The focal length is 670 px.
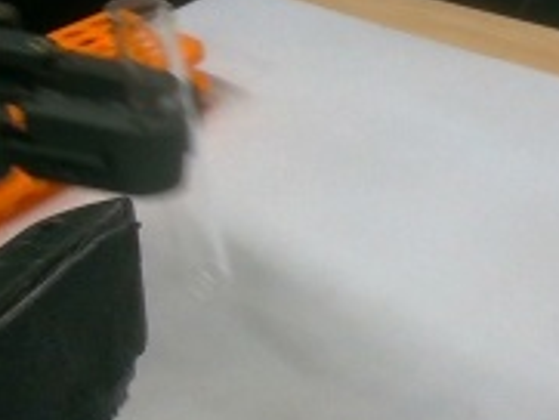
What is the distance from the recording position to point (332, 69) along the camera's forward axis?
0.502m

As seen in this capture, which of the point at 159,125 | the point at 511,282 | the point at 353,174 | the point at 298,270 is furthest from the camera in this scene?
the point at 353,174

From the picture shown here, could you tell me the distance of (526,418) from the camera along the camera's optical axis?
0.251 meters

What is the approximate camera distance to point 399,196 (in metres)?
0.371

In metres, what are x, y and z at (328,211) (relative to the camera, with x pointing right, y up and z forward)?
(0.028, -0.001, 0.374)

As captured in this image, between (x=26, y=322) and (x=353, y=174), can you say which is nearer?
(x=26, y=322)

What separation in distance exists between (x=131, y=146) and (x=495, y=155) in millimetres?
257

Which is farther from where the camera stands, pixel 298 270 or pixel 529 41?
pixel 529 41

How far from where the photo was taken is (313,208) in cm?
37.8

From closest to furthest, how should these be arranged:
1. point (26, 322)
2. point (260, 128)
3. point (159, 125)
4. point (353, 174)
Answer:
point (26, 322) → point (159, 125) → point (353, 174) → point (260, 128)

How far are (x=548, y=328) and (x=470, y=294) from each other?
0.130ft

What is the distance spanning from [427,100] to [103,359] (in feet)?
1.272

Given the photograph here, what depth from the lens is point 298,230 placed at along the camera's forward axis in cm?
36.7

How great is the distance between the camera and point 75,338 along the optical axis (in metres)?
0.077

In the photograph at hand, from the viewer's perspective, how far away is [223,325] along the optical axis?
0.326 meters

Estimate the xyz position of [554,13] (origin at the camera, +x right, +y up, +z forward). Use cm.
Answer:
(67.2, 48.3, 154.8)

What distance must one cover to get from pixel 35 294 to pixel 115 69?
0.438 ft

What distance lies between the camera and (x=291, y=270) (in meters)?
0.344

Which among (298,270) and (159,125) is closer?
(159,125)

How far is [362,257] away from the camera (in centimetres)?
33.9

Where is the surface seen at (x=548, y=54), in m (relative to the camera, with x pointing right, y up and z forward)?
(0.209, 0.122, 0.494)

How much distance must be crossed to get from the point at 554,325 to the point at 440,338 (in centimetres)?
5.0

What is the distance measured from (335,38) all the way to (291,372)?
0.324 metres
